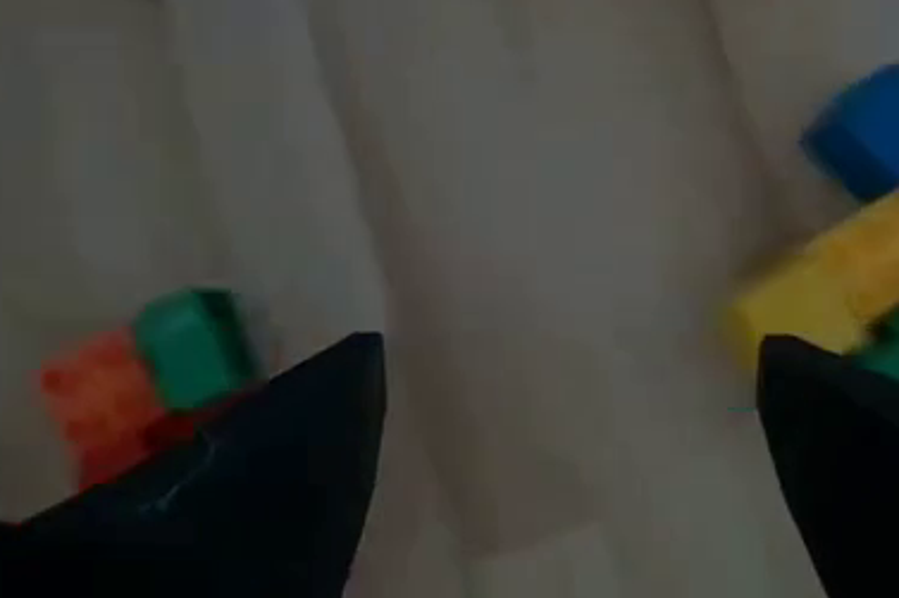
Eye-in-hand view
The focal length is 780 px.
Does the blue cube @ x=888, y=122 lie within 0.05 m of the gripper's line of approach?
No.

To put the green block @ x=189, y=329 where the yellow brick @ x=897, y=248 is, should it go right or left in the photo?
Right.

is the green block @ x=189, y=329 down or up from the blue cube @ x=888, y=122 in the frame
Down.

